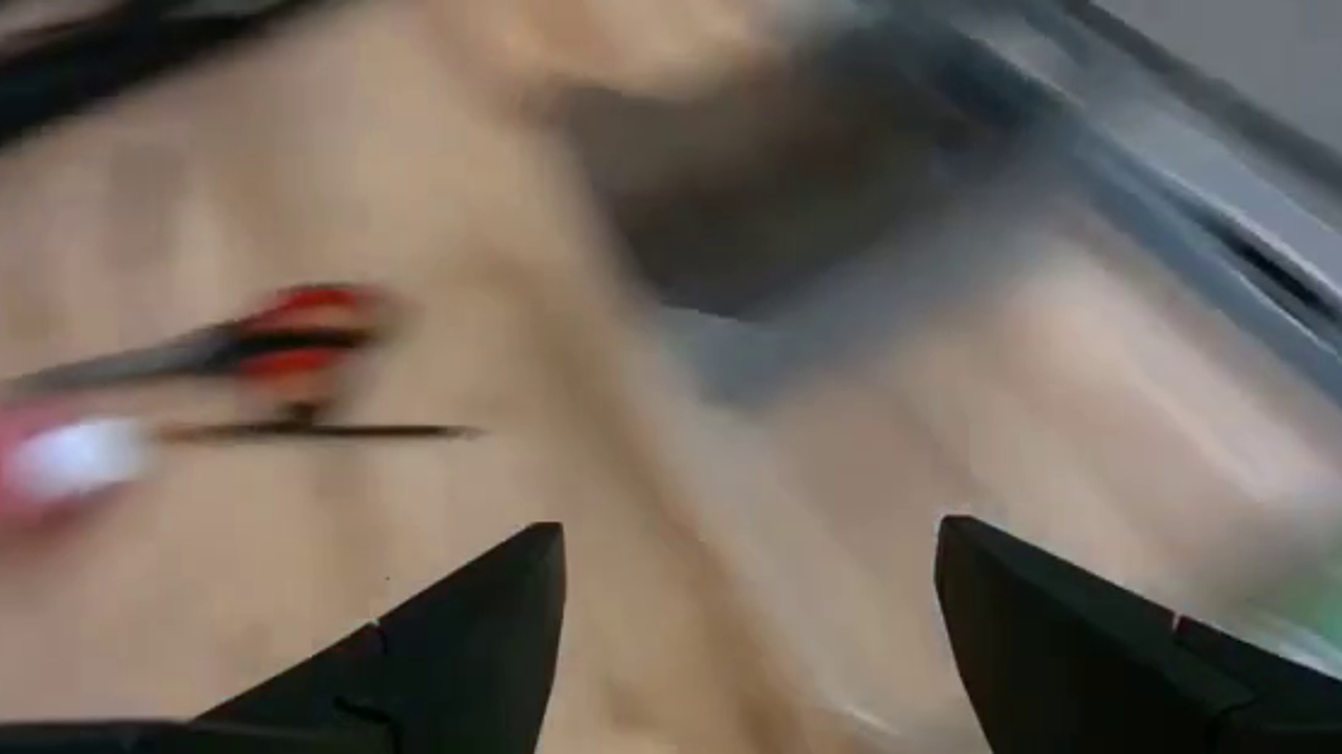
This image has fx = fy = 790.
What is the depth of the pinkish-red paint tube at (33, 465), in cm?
32.9
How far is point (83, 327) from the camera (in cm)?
40.3
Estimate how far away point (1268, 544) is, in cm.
26.1
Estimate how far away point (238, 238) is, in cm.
42.1
